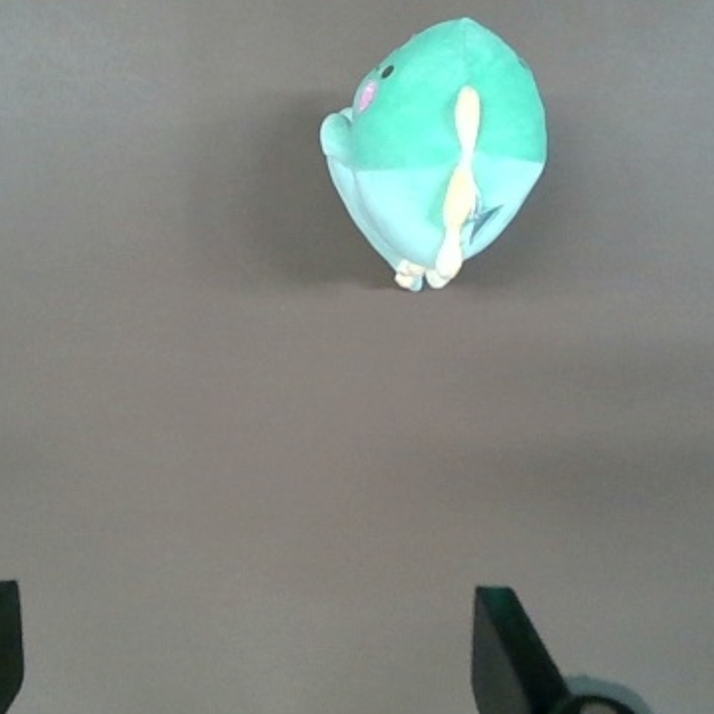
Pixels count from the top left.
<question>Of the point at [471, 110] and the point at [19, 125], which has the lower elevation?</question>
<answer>The point at [19, 125] is lower.</answer>
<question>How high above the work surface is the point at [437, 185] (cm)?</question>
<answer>Its height is 16.6 centimetres.</answer>
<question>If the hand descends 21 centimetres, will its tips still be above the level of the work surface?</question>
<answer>Yes</answer>
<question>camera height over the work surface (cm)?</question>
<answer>The camera is at 56.3 centimetres.</answer>
